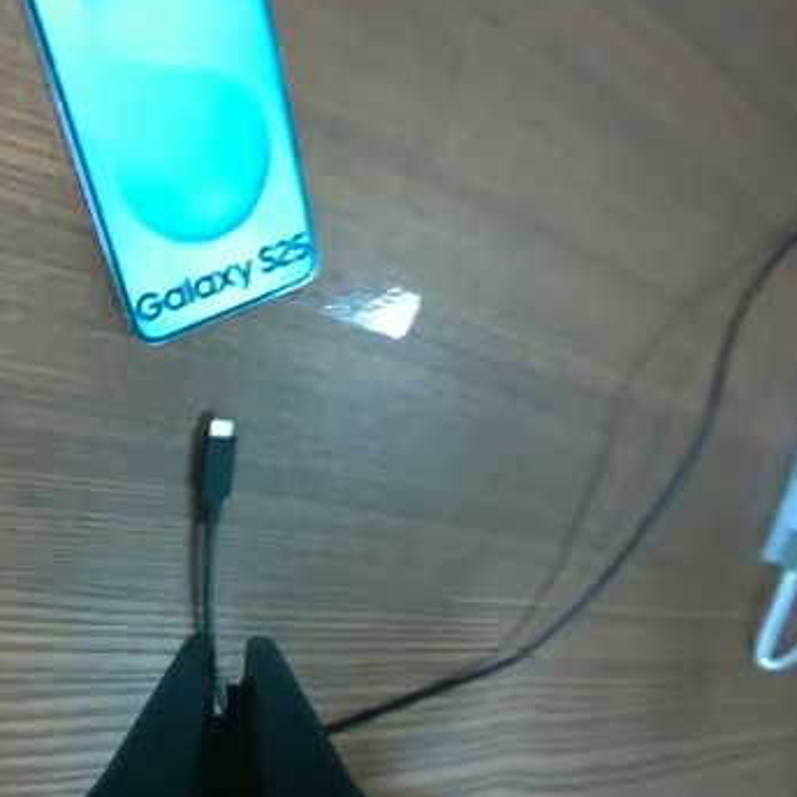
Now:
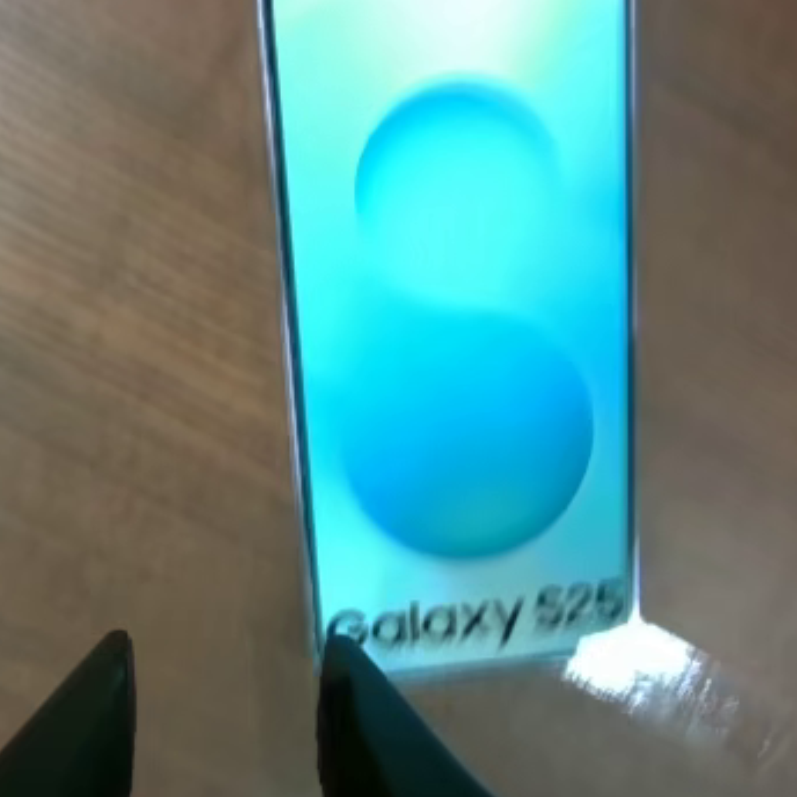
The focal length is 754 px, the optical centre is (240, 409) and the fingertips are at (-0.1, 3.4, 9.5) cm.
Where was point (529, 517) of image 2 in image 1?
[242, 203]
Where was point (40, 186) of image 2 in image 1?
out of view
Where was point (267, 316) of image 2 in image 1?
[37, 95]
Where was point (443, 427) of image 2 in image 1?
[177, 152]
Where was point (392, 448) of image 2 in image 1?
[149, 170]
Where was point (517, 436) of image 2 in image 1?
[224, 150]
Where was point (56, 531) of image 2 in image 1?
out of view
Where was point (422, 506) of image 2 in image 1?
[175, 209]
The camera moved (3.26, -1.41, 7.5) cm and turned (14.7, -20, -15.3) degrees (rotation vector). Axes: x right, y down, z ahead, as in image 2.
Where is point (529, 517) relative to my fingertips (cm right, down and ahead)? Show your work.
Match in image 1: (242, 203)
Lens distortion: small
Without the rotation = (242, 203) rotated by (-14.7, 20, 15.3) degrees = (542, 438)
Disparity in y = 438 − 517 = -79 px
Pixels from centre = 438 − 409 = 29 px
Depth = (focal length × move down − pixels from centre × move ahead) / disparity = (754 × (-1.41) − 29 × 7.5) / (-79) = (-1063.14 − 217.5) / (-79) = -1280.64 / (-79) = 16.2 cm
Right of the camera = (x − centre x) × depth / focal length = (529 − 240) × 16.2 / 754 = 6.2 cm
Down from the camera = (y − centre y) × depth / focal length = (517 − 409) × 16.2 / 754 = 2.3 cm
Offset = (right, down, depth) − fingertips = (6.2, 2.3, 16.2) − (-0.1, 3.4, 9.5) = (6.3, -1.1, 6.7) cm
Between the fingers? no
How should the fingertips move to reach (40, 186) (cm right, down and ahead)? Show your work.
Match in image 1: out of view, so can't triangulate
Estimated depth ≈ 14.6 cm
Right of the camera = (x − centre x) × depth / focal length = (40 − 240) × 14.6 / 754 = -3.9 cm
Down from the camera = (y − centre y) × depth / focal length = (186 − 409) × 14.6 / 754 = -4.3 cm
Offset = (right, down, depth) − fingertips = (-3.9, -4.3, 14.6) − (-0.1, 3.4, 9.5) = (-3.8, -7.7, 5.1) cm
Between the fingers? no
